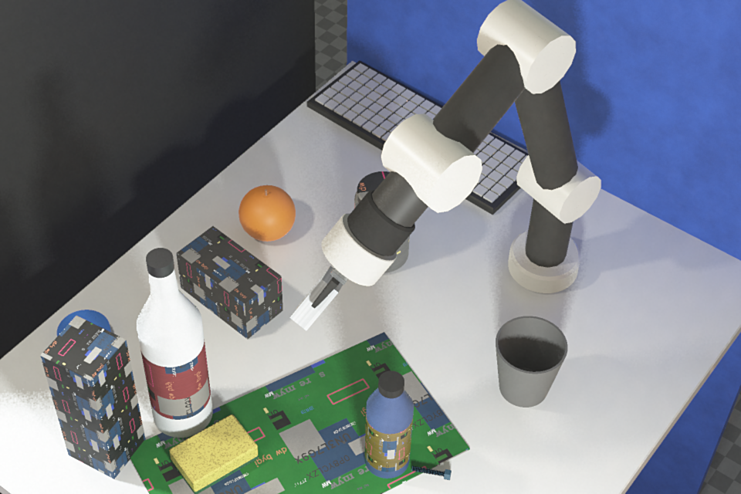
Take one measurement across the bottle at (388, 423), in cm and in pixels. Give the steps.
True size ≈ 5.4 cm
Opposite edges: (366, 423), (411, 425)
Apparent size = √((411 - 366)² + (425 - 423)²) = 45 px
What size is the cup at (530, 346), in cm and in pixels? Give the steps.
True size ≈ 11.3 cm
Opposite edges: (505, 397), (544, 319)
Apparent size = √((544 - 505)² + (397 - 319)²) = 87 px
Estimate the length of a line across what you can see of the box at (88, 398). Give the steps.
True size ≈ 9.6 cm
Opposite edges: (55, 408), (134, 386)
Apparent size = √((134 - 55)² + (408 - 386)²) = 82 px
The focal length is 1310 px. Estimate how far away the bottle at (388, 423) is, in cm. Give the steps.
Distance = focal length × true size / apparent size = 1310 × 5.4 / 45 = 157.2 cm
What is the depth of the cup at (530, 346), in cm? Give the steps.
Distance = focal length × true size / apparent size = 1310 × 11.3 / 87 = 170.1 cm
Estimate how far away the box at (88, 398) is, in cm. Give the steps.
Distance = focal length × true size / apparent size = 1310 × 9.6 / 82 = 153.4 cm
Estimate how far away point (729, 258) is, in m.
1.87
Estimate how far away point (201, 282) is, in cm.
175.0
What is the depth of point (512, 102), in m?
1.44
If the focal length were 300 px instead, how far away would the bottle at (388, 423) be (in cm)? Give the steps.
Distance = focal length × true size / apparent size = 300 × 5.4 / 45 = 36.0 cm
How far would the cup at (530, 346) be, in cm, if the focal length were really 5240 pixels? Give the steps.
Distance = focal length × true size / apparent size = 5240 × 11.3 / 87 = 680.6 cm
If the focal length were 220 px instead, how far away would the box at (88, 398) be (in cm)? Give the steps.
Distance = focal length × true size / apparent size = 220 × 9.6 / 82 = 25.8 cm
